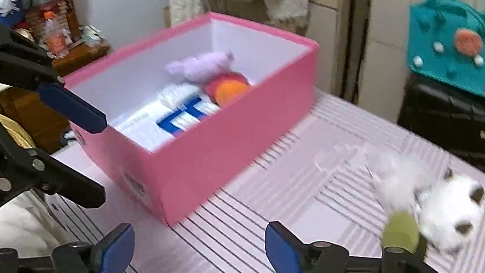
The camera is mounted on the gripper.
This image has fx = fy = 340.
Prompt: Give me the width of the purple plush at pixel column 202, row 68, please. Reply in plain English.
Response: Maybe 1.7 inches.

